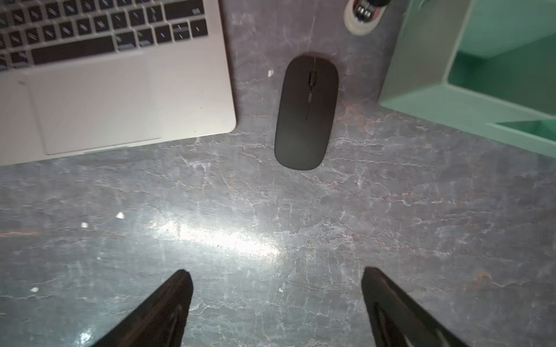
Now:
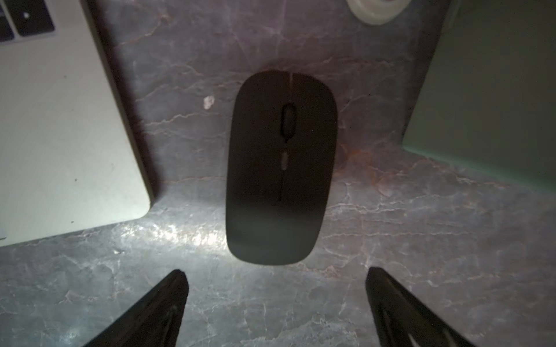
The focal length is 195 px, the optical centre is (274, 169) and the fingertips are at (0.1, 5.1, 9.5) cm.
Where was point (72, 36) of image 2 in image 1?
[214, 38]
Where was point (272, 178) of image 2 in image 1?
[303, 107]
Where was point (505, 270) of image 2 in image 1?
[459, 198]
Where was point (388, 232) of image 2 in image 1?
[372, 160]
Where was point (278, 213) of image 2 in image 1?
[305, 128]
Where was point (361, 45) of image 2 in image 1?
[353, 46]
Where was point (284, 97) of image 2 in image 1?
[311, 68]
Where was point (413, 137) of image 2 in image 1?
[383, 95]
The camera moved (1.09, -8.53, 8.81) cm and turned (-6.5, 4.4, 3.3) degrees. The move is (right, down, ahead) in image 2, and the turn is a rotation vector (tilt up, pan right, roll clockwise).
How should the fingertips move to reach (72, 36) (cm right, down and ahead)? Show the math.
Match in image 1: (214, 38)
Lens distortion: small
Corrected for the turn = (214, 38) rotated by (6.5, -4.4, -3.3) degrees = (182, 3)
Parallax in x = 182 - 72 = 110 px
Pixels from centre = 182 - 274 = -92 px
Depth = (focal length * move right - pixels from centre * move ahead) / parallax = (195 * 1.09 - (-92) * 8.81) / 110 = (212.55 - (-810.52)) / 110 = 1023.07 / 110 = 9.3 cm
Right of the camera ≈ -9.7 cm
Down from the camera ≈ -5.9 cm
Offset = (right, down, depth) - fingertips = (-9.7, -5.9, 9.3) - (0.1, 5.1, 9.5) = (-9.8, -11.0, -0.2) cm
Between the fingers? no
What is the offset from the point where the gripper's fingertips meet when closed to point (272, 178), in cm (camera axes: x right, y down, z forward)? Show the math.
Match in image 1: (303, 107)
Lens distortion: small, but non-square pixels can throw off triangulation
Depth by eye ≈ 10.3 cm
Right of the camera = (x - centre x) * depth / focal length = (272 - 274) * 10.3 / 195 = -0.1 cm
Down from the camera = (y - centre y) * depth / focal length = (178 - 169) * 10.3 / 195 = 0.5 cm
Offset = (right, down, depth) - fingertips = (-0.1, 0.5, 10.3) - (0.1, 5.1, 9.5) = (-0.2, -4.6, 0.8) cm
Between the fingers? no
